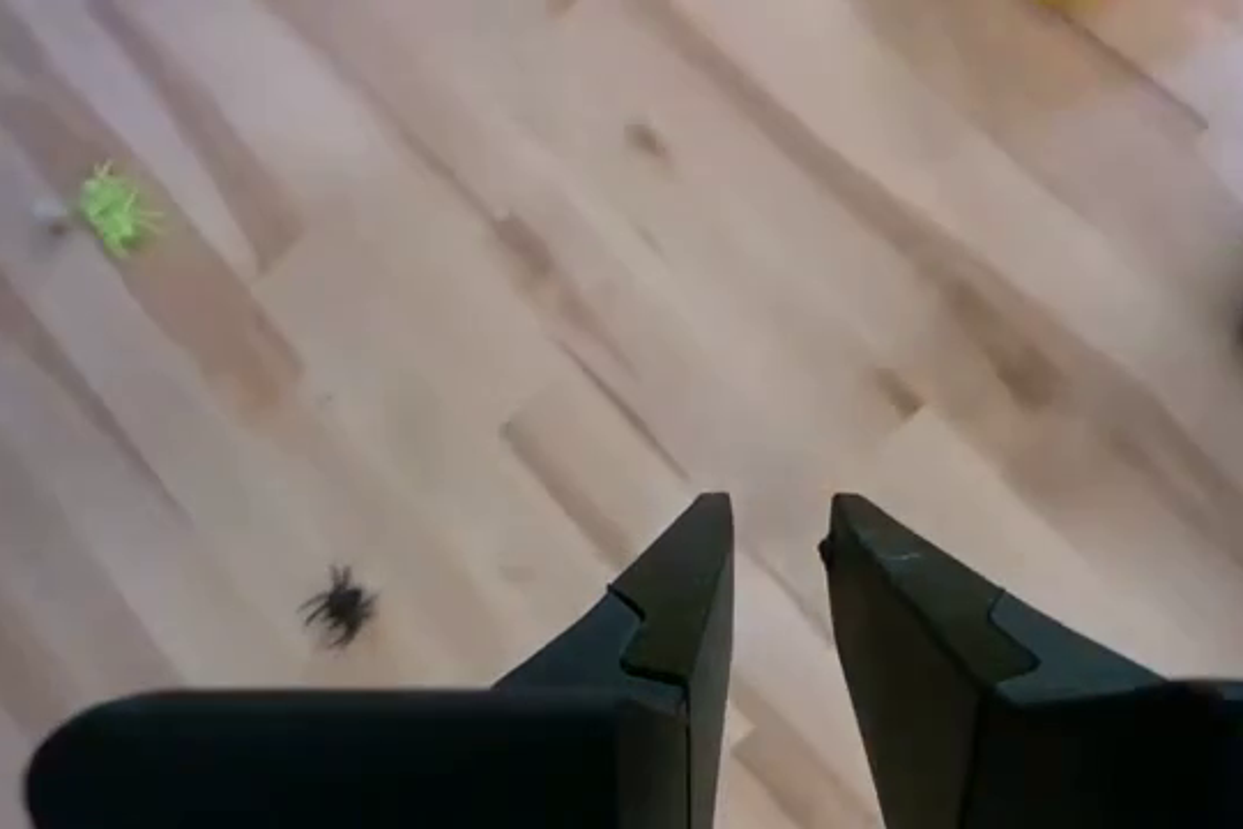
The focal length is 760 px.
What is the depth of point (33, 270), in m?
0.353
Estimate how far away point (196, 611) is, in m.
0.326
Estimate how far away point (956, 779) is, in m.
0.067
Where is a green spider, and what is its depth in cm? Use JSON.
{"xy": [118, 217], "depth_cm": 34.8}
